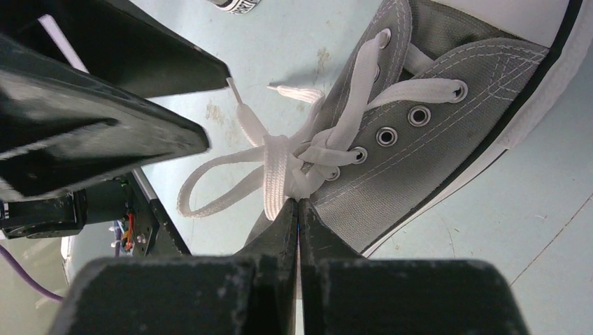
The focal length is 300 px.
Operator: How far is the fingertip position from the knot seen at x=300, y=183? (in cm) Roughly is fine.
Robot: ~1 cm
